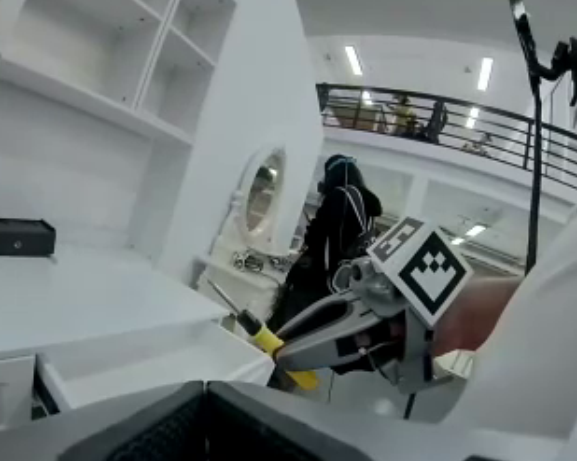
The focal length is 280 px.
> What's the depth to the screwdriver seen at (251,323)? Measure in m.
The depth is 0.254 metres.
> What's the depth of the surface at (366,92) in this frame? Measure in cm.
506.2 centimetres, roughly.
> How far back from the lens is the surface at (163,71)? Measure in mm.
The depth is 988 millimetres.
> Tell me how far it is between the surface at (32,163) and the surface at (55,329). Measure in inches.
Looks like 23.7 inches.
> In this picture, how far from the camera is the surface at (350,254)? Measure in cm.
It's about 137.1 centimetres away.
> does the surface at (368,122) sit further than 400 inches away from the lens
Nope.
